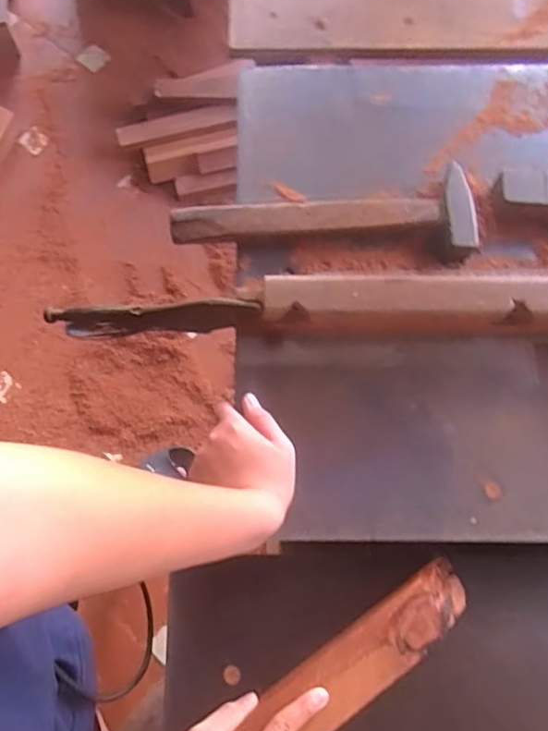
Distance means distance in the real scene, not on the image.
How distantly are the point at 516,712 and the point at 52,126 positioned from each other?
161.5cm

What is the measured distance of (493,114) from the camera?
631mm

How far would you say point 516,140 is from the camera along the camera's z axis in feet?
2.055

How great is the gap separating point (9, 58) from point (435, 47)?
1.406 metres

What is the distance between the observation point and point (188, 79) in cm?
150.5

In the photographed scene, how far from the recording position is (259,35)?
661mm

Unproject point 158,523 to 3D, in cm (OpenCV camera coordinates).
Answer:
(-6.4, 8.8, 31.6)

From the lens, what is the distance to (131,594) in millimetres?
1176

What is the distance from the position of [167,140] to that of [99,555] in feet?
4.534

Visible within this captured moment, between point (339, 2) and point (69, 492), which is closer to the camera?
point (69, 492)

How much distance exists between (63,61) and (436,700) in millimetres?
1751

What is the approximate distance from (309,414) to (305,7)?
0.475 m

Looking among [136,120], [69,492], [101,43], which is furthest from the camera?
[101,43]

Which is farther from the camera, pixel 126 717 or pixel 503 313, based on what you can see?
pixel 126 717

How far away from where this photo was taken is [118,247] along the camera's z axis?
4.719 ft

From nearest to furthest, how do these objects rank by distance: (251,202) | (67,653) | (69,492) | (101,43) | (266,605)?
(69,492) < (67,653) < (266,605) < (251,202) < (101,43)

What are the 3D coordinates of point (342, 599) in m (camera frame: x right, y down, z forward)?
(0.061, 0.209, 0.514)

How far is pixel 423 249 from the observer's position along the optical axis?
57.1 centimetres

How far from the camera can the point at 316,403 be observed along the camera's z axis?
1.752 feet

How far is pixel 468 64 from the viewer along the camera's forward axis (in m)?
0.657

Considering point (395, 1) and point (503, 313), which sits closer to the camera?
point (503, 313)

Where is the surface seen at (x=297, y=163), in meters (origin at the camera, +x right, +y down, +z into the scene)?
(0.023, -0.209, 0.603)

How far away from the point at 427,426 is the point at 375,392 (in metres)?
0.055
